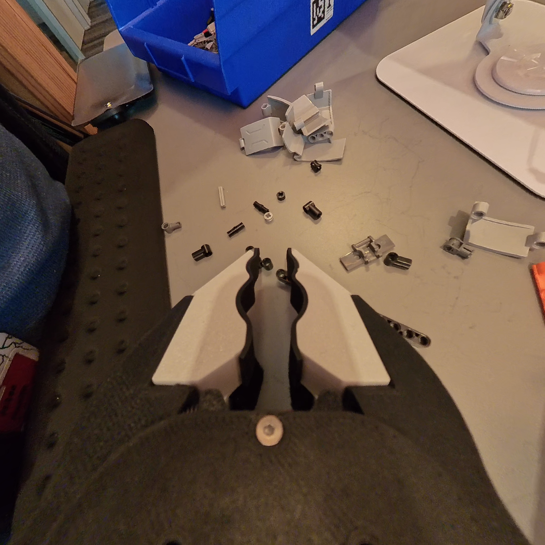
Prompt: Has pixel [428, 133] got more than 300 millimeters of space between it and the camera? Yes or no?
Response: no

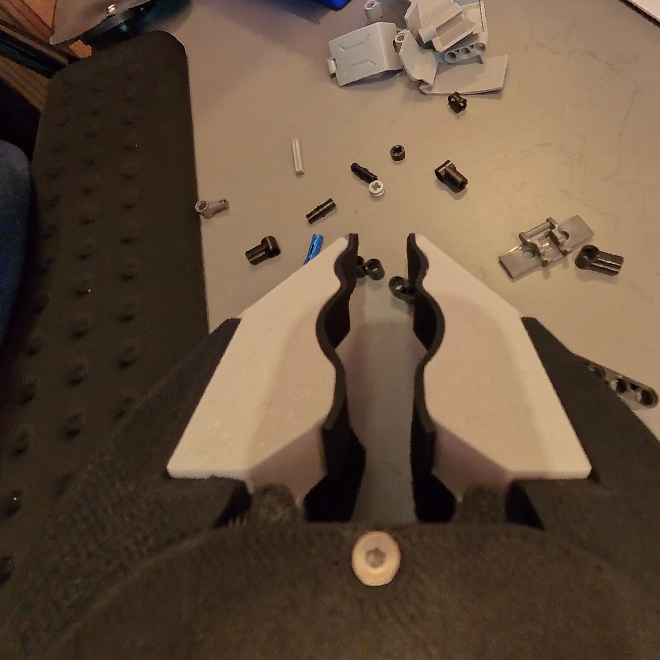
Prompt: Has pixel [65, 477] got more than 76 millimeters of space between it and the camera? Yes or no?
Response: yes

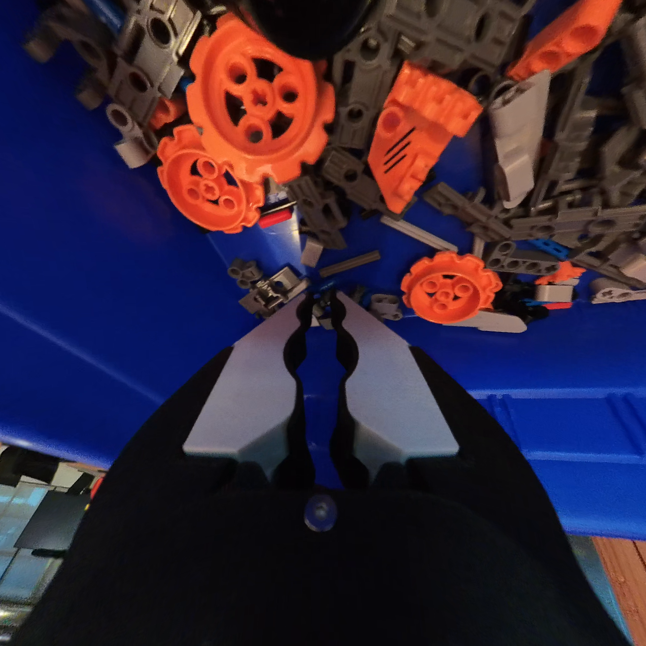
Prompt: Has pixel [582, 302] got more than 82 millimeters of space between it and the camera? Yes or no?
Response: yes

